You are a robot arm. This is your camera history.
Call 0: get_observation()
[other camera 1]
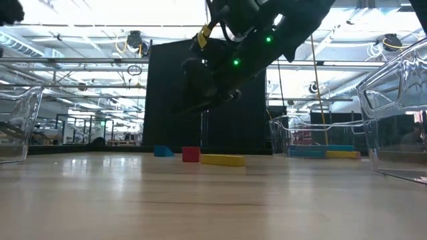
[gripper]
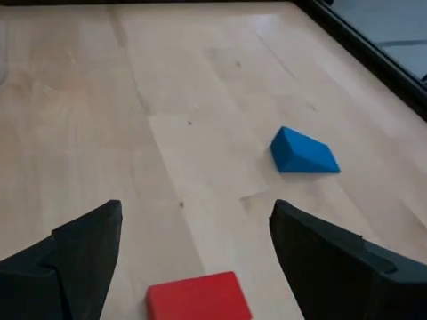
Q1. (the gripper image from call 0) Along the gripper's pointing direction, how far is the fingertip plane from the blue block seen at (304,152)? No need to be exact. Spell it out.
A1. Thirteen centimetres.

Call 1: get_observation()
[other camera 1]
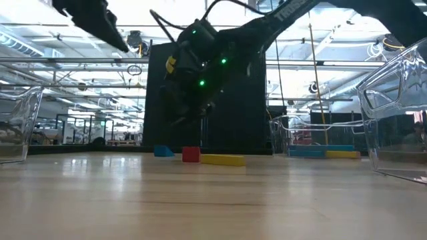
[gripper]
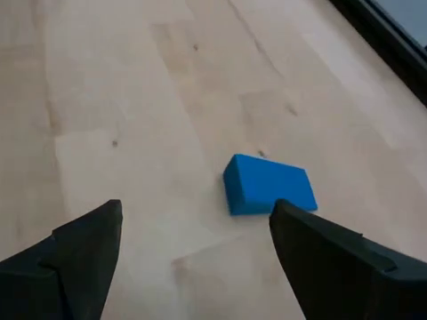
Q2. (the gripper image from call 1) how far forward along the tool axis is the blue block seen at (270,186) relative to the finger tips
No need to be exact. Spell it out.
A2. Six centimetres.

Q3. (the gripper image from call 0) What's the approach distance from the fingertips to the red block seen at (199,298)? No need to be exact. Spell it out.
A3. Three centimetres.

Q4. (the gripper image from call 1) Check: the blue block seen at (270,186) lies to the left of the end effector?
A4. No.

